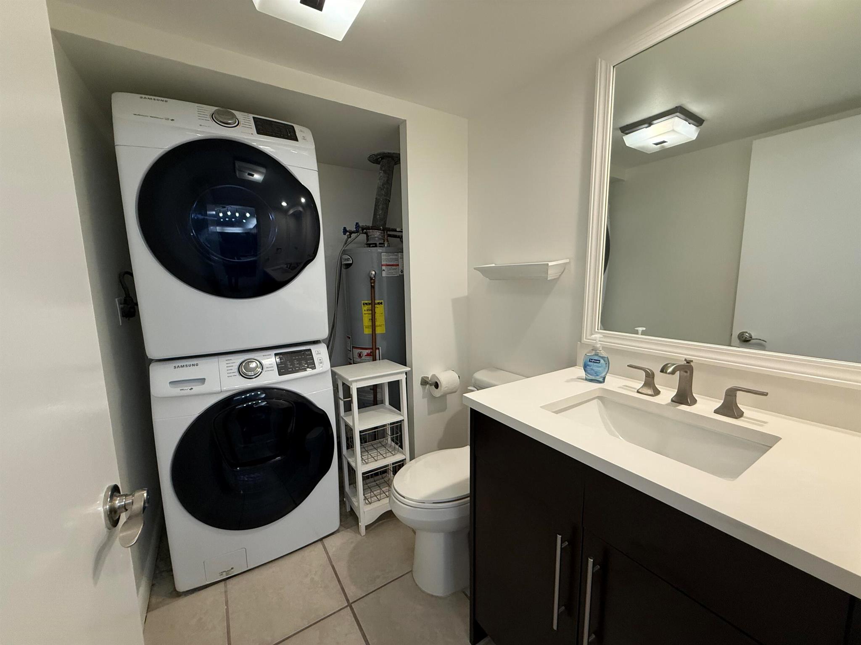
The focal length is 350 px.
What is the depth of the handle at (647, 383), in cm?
112.1
